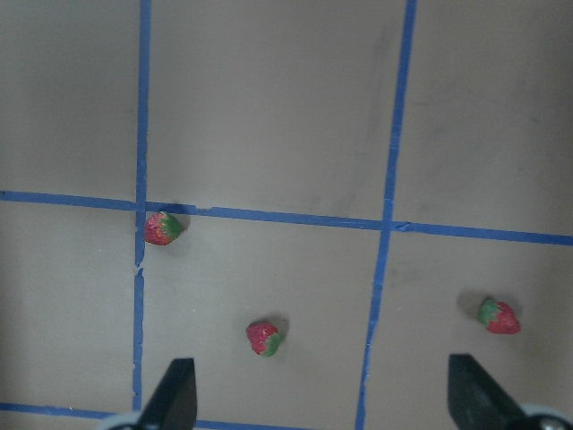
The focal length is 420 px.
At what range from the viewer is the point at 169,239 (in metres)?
0.393

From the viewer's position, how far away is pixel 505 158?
0.400 metres

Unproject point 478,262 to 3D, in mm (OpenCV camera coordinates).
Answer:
(192, 46, 419)

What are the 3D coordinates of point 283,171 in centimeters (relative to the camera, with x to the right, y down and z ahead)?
(-0.4, -4.4, 40.4)

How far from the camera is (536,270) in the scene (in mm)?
420

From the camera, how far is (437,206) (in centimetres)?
40.9

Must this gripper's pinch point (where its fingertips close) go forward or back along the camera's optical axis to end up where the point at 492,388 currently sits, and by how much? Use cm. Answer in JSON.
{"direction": "back", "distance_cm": 4.1}

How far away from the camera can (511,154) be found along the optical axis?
1.309ft

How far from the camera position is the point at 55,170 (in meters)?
0.406

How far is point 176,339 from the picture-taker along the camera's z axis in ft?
1.430

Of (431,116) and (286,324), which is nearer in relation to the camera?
(431,116)

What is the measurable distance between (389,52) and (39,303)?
16.86 inches

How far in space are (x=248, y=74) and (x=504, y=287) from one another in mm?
331

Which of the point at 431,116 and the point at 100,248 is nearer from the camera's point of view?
the point at 431,116

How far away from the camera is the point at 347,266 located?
1.381 feet

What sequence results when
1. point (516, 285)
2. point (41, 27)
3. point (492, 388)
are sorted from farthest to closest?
1. point (516, 285)
2. point (41, 27)
3. point (492, 388)

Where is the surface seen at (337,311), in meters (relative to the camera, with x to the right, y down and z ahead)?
(0.051, 0.097, 0.429)

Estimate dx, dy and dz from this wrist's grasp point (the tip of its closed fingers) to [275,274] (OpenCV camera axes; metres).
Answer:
(-0.025, 0.001, 0.263)

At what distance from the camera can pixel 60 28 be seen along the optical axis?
38.2 centimetres

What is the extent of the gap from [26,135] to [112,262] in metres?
0.147

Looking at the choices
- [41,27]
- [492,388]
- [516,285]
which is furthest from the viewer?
[516,285]

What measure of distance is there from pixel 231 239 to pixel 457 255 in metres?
0.228

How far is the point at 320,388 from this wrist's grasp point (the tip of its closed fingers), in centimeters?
31.1

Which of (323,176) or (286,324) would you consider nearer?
(323,176)

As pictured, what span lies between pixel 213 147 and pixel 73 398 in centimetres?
31.2

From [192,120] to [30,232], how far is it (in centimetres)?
20.1

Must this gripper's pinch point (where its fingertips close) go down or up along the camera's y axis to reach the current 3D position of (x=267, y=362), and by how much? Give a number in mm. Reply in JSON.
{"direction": "down", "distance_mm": 96}
